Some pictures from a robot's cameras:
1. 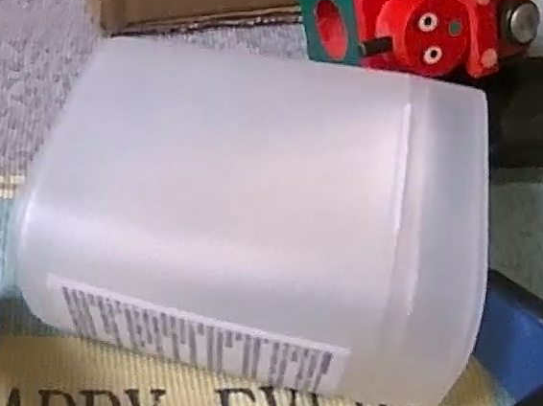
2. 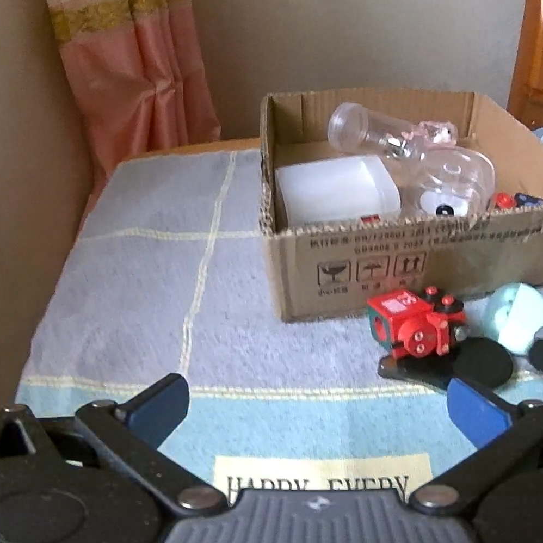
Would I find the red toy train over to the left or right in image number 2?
right
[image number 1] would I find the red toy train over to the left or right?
right
